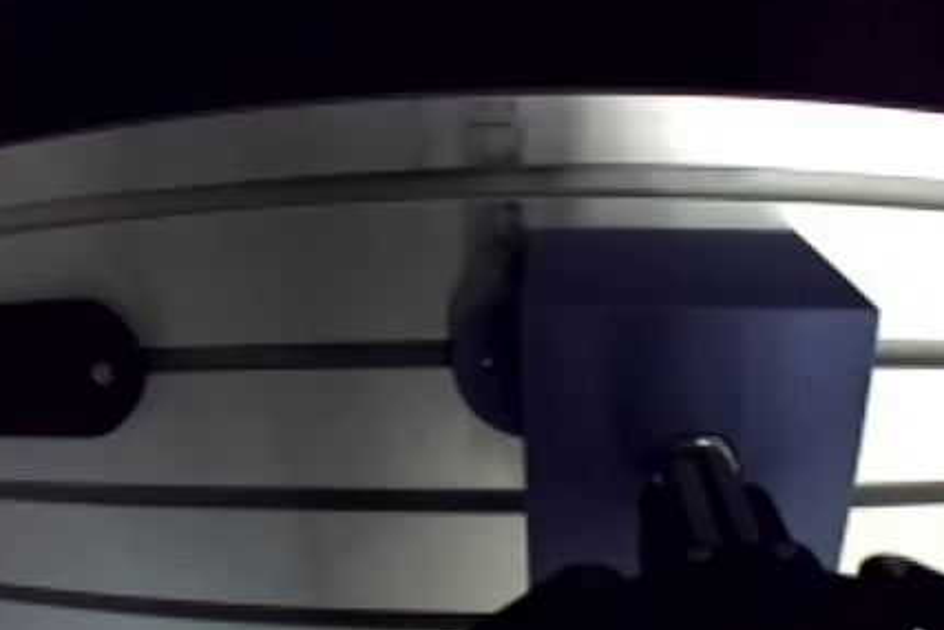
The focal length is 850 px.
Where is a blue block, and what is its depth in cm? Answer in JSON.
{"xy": [697, 332], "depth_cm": 16.8}
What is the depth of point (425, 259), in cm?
23.3
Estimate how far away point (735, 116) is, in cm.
21.4
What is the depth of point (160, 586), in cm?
28.6
